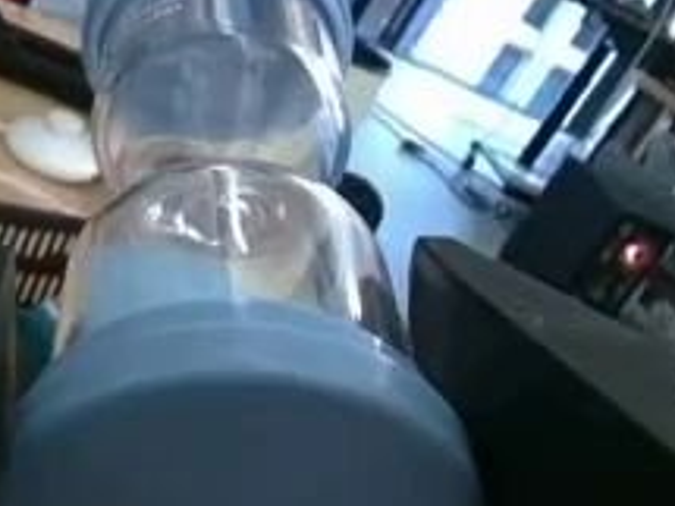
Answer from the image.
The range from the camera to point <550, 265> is 3.62 m.
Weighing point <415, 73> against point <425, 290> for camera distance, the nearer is point <425, 290>.
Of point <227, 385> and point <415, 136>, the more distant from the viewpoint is point <415, 136>.
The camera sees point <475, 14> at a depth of 5.24 m.
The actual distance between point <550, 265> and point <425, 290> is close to 3.58 m.
